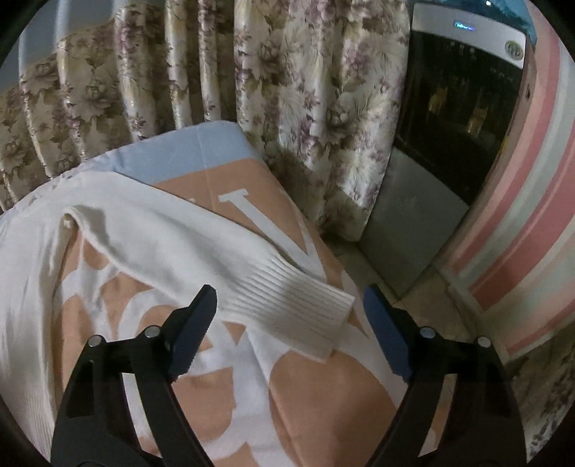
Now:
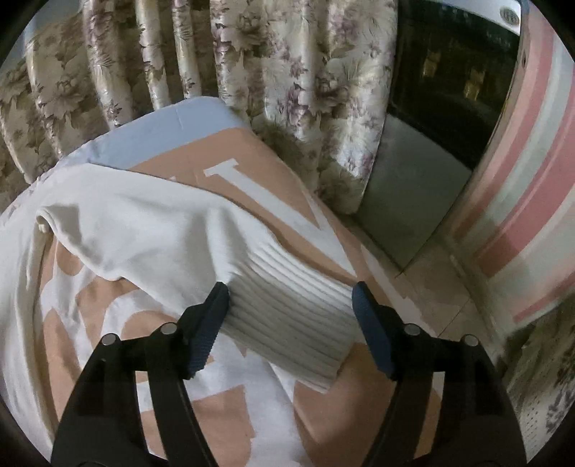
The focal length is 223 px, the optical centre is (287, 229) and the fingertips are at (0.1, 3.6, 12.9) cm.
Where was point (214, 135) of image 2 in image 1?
[229, 164]
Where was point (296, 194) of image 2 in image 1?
[293, 224]
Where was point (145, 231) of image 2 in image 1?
[165, 242]
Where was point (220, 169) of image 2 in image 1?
[233, 197]
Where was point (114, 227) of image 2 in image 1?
[137, 234]
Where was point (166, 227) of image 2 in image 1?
[185, 242]
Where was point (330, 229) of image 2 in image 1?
[316, 255]
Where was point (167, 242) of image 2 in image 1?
[185, 254]
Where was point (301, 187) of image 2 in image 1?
[299, 218]
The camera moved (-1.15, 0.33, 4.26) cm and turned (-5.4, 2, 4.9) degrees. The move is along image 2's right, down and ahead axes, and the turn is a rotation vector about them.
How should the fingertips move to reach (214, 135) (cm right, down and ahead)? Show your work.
Match in image 1: (229, 164)
Lens distortion: too large to triangulate
Estimated depth ≈ 26.4 cm
Right of the camera ≈ -9.7 cm
Down from the camera ≈ -12.4 cm
From the fingertips = (right, down, depth) - fingertips = (-9.7, -12.4, 26.4) - (0.1, 3.6, 12.9) = (-9.8, -16.0, 13.5) cm
Between the fingers? no
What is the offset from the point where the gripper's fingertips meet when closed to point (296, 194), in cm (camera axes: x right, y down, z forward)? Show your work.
Match in image 1: (293, 224)
Lens distortion: small
With the camera's turn undone = (293, 224) rotated by (5.4, -2, -4.9) degrees = (284, 203)
Disparity in x = 284 - 296 = -12 px
Pixels from centre = 284 - 287 = -3 px
Depth = (focal length · move right - pixels from centre · move ahead) / disparity = (223 · (-1.15) - (-3) · 4.26) / (-12) = (-256.45 - (-12.78)) / (-12) = -243.67 / (-12) = 20.3 cm
Right of the camera = (x - centre x) · depth / focal length = (296 - 287) · 20.3 / 223 = 0.8 cm
Down from the camera = (y - centre y) · depth / focal length = (194 - 229) · 20.3 / 223 = -3.2 cm
From the fingertips = (right, down, depth) - fingertips = (0.8, -3.2, 20.3) - (0.1, 3.6, 12.9) = (0.7, -6.8, 7.4) cm
Between the fingers? no
